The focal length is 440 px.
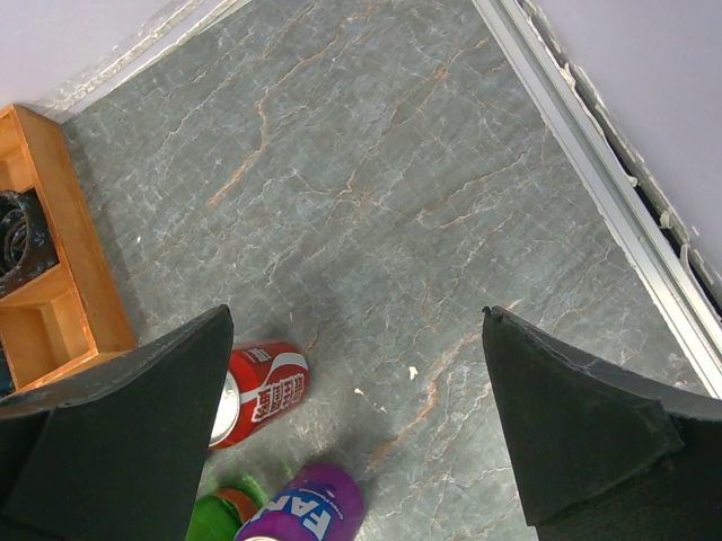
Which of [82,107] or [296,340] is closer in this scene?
[296,340]

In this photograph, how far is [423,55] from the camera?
37.6 cm

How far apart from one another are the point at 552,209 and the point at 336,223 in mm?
173

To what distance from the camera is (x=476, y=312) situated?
0.345m

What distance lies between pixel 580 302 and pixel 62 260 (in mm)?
431

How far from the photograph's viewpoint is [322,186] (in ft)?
1.263

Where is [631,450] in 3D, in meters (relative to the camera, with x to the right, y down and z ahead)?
(0.042, 0.028, 0.068)

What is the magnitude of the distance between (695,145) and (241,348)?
1.110ft

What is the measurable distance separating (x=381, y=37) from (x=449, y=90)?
0.264ft

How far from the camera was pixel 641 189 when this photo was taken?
37.6 centimetres

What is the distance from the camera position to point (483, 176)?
35.4 cm

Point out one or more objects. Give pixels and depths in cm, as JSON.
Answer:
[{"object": "red can", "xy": [260, 389], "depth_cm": 27.6}, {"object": "orange-brown wooden compartment tray", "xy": [86, 262], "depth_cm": 40.2}]

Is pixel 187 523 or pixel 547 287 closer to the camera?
pixel 187 523

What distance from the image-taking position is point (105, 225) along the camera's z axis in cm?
43.3

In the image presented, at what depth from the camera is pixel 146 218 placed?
1.388 feet

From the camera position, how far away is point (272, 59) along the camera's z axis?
1.342 ft

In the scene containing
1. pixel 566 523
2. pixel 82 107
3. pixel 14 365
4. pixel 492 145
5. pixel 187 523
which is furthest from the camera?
pixel 82 107

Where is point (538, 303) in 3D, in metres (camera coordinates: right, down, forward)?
(0.136, 0.024, 0.335)
